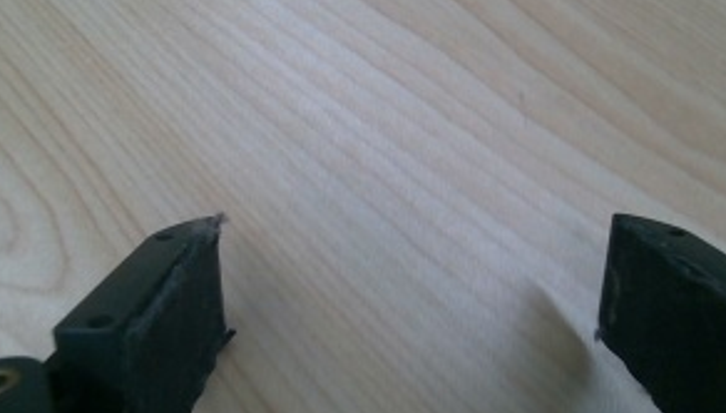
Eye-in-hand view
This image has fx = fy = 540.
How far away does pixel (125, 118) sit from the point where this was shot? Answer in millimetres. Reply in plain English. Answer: From where the picture was taken, pixel (125, 118) is about 123 mm away.
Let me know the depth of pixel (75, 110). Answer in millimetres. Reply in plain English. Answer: The estimated depth of pixel (75, 110) from the camera is 123 mm.
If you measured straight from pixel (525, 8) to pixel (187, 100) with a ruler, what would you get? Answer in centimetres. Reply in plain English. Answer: Measured in 3D, the distance from pixel (525, 8) to pixel (187, 100) is 9.2 cm.
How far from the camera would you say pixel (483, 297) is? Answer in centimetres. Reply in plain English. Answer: Pixel (483, 297) is at a depth of 11.3 cm.
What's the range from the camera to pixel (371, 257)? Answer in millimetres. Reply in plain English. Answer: Along the camera's viewing axis, pixel (371, 257) is 115 mm out.
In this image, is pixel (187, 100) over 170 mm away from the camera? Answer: No
